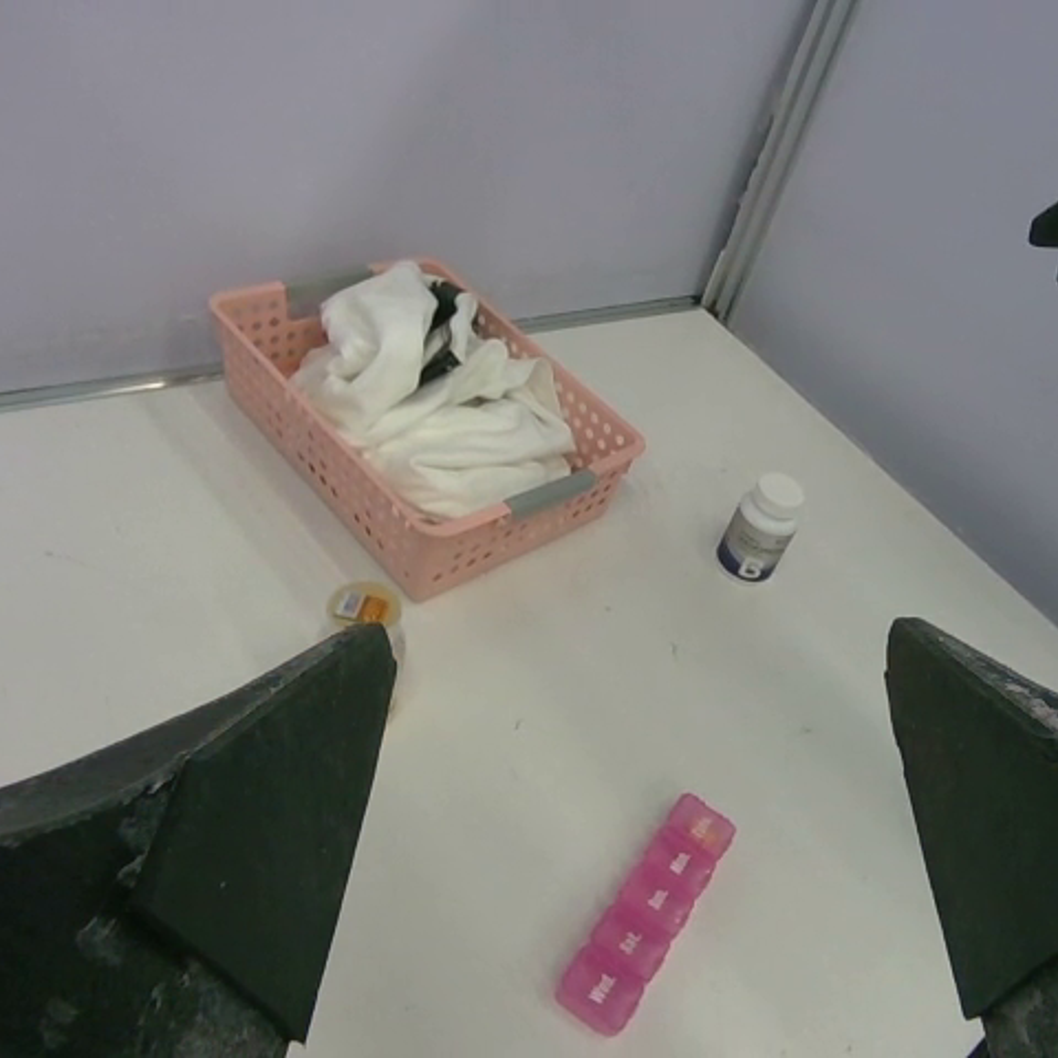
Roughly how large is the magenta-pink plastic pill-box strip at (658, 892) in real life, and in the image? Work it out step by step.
Actual size ~ 13.7 cm
Endpoints: (582, 1020), (708, 810)
Size in the image = sqrt((708 - 582)**2 + (1020 - 810)**2) = 245 px
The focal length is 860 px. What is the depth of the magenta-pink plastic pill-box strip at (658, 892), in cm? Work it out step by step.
Distance = focal length * actual size / size in the image = 860 * 13.7 / 245 = 48.1 cm
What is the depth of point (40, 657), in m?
0.492
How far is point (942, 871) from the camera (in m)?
0.120
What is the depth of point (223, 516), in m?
0.602
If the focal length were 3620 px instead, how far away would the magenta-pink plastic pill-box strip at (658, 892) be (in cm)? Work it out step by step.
Distance = focal length * actual size / size in the image = 3620 * 13.7 / 245 = 202.4 cm
